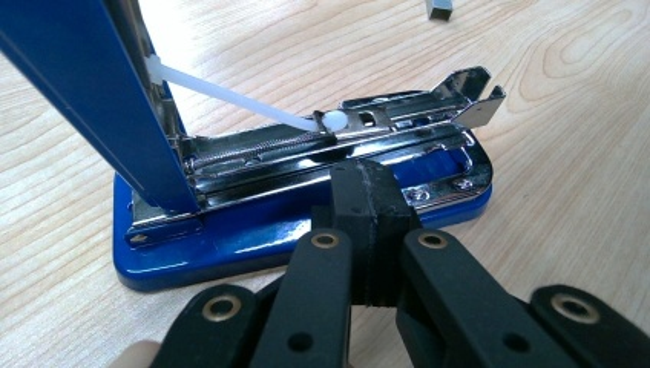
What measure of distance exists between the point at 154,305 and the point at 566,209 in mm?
154

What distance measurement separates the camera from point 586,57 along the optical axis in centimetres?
19.5

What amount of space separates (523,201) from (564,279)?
32 mm

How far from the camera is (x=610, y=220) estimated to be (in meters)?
0.131

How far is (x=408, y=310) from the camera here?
0.069 meters

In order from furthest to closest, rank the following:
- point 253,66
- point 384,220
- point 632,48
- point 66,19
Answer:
point 632,48
point 253,66
point 384,220
point 66,19

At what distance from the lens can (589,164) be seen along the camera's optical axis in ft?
0.481

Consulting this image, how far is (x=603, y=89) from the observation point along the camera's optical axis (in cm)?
17.8

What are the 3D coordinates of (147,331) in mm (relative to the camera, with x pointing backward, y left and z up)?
(-94, 50, -43)

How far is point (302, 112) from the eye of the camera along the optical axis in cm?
15.2

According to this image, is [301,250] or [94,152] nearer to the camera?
[301,250]

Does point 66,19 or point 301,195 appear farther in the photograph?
point 301,195

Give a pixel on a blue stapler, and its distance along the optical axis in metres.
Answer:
(230, 246), 0.100 metres

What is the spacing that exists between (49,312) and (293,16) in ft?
0.604

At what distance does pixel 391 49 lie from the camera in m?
0.188

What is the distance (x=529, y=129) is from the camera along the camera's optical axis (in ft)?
0.515

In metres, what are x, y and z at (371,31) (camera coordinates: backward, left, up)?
(-0.197, -0.029, 0.091)

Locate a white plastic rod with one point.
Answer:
(230, 95)
